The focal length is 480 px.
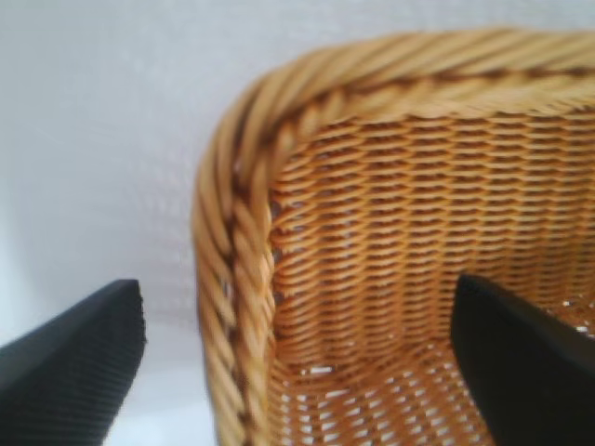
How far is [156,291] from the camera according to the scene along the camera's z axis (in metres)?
0.20

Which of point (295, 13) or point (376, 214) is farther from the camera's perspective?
point (376, 214)

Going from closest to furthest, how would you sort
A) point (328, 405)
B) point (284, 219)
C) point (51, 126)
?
1. point (51, 126)
2. point (284, 219)
3. point (328, 405)

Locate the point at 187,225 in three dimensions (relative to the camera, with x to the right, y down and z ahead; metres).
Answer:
(-0.048, 0.006, 0.198)

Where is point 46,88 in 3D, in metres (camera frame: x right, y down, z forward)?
(-0.086, -0.041, 0.162)

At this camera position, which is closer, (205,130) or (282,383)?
(205,130)

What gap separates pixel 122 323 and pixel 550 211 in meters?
0.21

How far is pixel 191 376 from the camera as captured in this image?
8.88 inches

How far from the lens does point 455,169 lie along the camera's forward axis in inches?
8.29

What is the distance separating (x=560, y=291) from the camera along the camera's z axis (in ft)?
0.86

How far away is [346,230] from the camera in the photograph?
203 mm

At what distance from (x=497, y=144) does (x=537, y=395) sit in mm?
149

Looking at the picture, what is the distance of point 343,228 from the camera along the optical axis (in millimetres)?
202

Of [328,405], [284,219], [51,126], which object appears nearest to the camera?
[51,126]

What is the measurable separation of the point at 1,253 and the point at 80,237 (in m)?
0.03

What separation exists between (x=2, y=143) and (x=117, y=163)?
3.7 cm

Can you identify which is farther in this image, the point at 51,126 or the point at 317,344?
the point at 317,344

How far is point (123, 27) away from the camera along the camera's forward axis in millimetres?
163

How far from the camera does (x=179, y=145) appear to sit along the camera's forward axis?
0.18 meters

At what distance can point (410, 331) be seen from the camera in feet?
0.78

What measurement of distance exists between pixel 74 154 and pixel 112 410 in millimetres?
101

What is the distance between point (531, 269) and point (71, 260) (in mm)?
217

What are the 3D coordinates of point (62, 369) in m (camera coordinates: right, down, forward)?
(-0.042, 0.028, 0.085)
